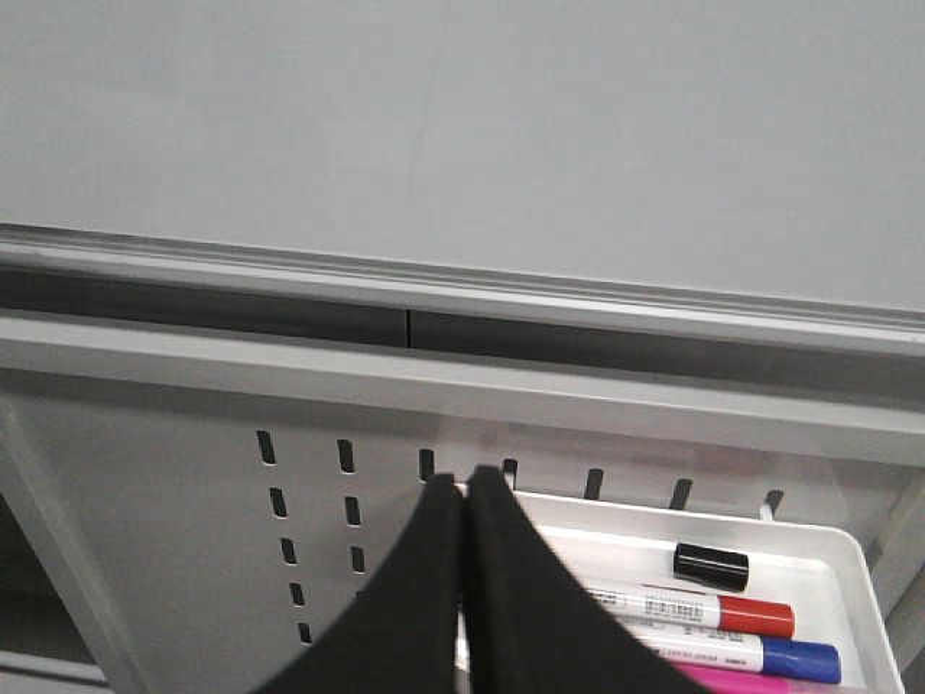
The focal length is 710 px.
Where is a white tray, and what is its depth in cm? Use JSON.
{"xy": [824, 557], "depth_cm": 34.3}
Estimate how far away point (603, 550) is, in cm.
34.9
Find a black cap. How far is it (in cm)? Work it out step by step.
Position in the image: (710, 566)
Opposite edges: (672, 561), (747, 574)
Span in pixels = √((747 - 672)² + (574 - 561)²) = 76 px
True span ≈ 3.4 cm
Depth = focal length × true span / span in pixels = 710 × 3.4 / 76 = 31.8 cm
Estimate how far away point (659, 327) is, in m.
0.27
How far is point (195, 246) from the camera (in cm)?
28.3
